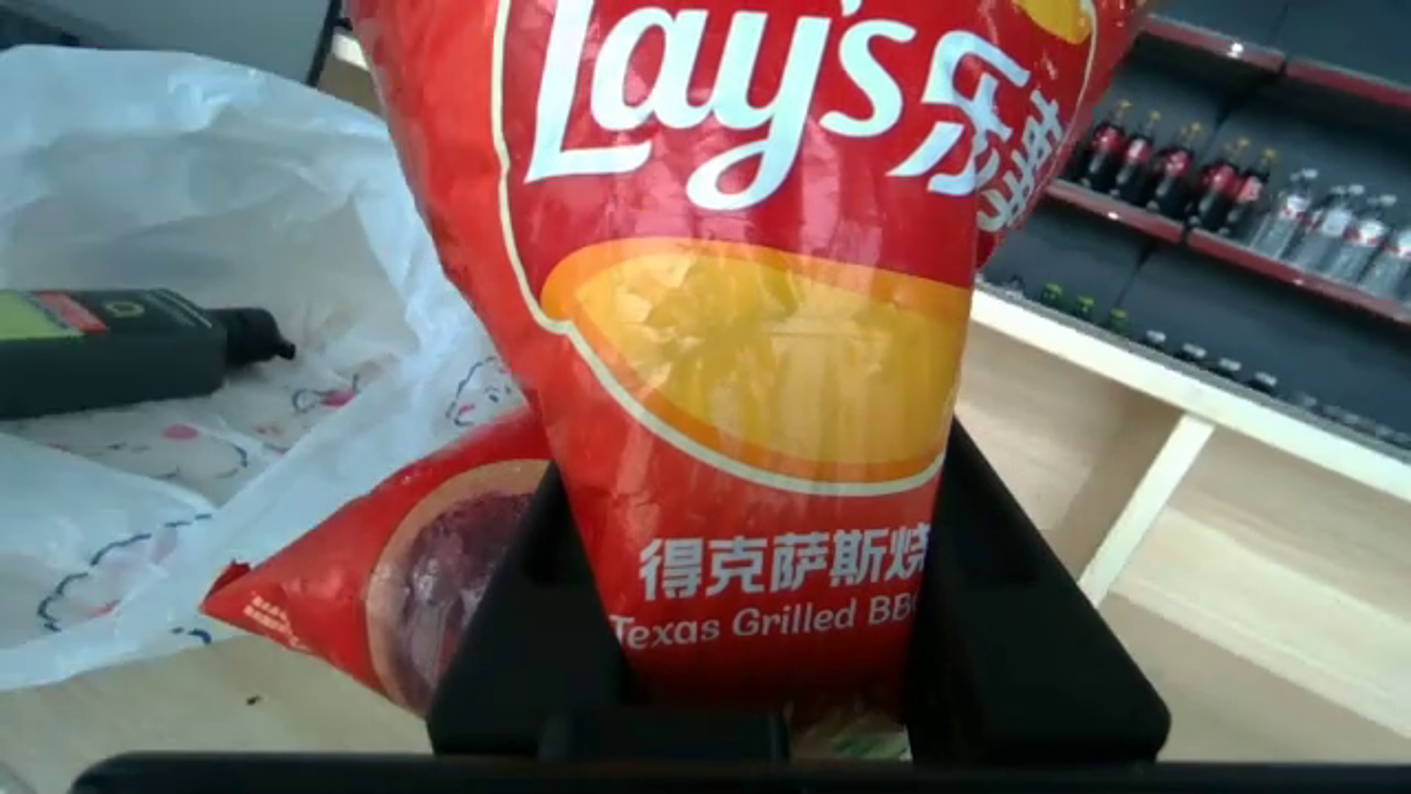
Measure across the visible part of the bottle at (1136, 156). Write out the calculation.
Physical size ≈ 25.7 cm
Edge pixels: (1124, 200), (1150, 113)
Apparent size = √((1150 − 1124)² + (200 − 113)²) = 91 px
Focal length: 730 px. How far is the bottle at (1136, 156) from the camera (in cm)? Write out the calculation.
Depth = focal length × physical size / apparent size = 730 × 25.7 / 91 = 206.2 cm
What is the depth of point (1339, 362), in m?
1.97
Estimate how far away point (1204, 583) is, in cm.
51.1
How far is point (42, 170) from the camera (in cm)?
29.6
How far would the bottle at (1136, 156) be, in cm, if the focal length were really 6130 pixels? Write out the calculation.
Depth = focal length × physical size / apparent size = 6130 × 25.7 / 91 = 1731.2 cm
